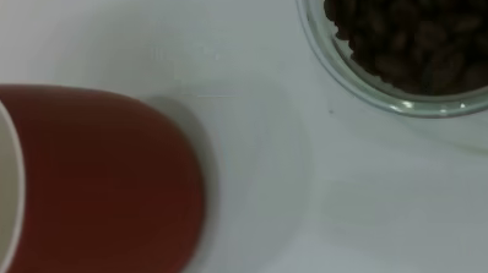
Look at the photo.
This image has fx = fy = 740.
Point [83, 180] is 2.7 inches above the tabletop.
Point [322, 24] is 2.9 inches above the tabletop.
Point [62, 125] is 2.8 inches above the tabletop.
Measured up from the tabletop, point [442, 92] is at 2.9 inches.
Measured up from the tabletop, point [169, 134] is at 0.8 inches.
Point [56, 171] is 3.1 inches above the tabletop.
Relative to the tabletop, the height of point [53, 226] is 3.1 inches.
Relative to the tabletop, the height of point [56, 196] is 3.1 inches.
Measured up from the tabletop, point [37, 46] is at 0.0 inches.
